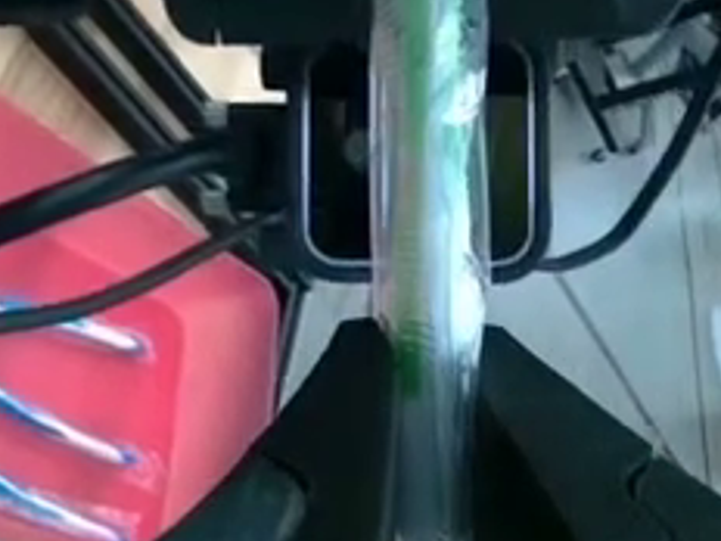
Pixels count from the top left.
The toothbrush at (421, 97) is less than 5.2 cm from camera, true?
nope
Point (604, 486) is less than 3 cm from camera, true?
nope
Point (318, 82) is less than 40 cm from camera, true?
yep
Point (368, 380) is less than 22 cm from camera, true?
yep
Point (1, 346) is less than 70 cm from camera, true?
yep
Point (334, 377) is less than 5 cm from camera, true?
nope
